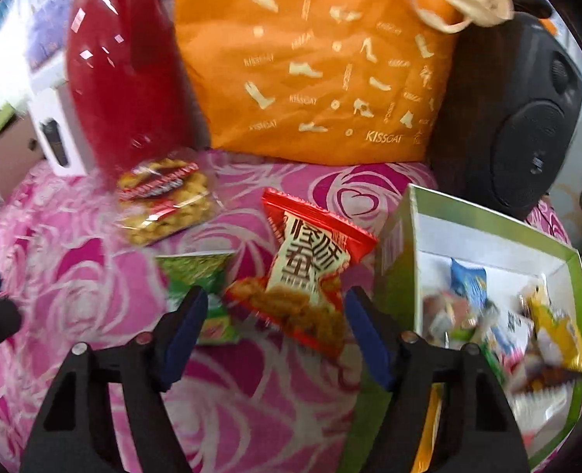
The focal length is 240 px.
range to the red thermos jug: 13 centimeters
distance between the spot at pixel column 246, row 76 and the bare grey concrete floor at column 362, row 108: not in view
orange tote bag (x, y): column 321, row 70
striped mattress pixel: no striped mattress in this image
nearest pick (the green box at column 414, row 217, the spot at pixel column 454, row 183): the green box at column 414, row 217
green packet position in the image: column 198, row 268
